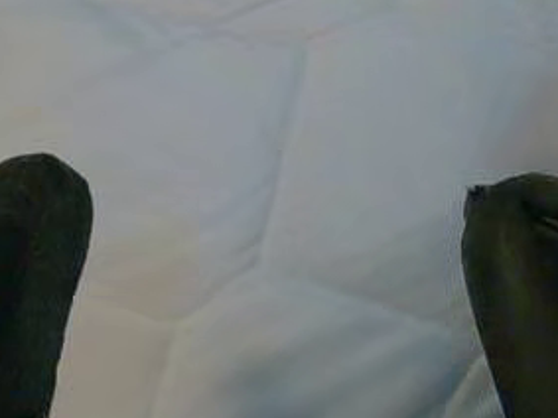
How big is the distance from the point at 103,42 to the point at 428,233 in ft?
0.460

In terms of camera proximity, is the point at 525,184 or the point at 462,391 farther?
the point at 462,391

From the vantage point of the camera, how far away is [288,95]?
29.6cm

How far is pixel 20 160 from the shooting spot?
0.099m

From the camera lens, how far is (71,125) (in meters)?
0.293

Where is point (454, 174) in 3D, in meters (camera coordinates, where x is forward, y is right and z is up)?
(0.294, 0.061, 0.012)

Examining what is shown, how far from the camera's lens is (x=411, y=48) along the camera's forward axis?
303mm

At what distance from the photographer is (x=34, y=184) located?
0.092 metres

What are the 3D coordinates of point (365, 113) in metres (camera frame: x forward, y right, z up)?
(0.295, 0.031, 0.034)

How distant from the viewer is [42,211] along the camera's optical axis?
8.6 cm

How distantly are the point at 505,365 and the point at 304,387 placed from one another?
19.0 cm

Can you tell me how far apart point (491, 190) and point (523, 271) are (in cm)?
1.6

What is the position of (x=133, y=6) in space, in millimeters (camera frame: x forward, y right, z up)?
(312, -58, 79)

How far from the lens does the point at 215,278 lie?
27.6 cm

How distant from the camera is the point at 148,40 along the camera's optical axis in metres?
0.306

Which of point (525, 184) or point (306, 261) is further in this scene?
point (306, 261)

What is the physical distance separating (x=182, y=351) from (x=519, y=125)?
14.5 centimetres

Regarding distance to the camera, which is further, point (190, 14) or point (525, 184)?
point (190, 14)

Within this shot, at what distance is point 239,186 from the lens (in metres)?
0.285

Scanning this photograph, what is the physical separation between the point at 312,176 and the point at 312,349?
59mm

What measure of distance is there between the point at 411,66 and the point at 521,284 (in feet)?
0.720
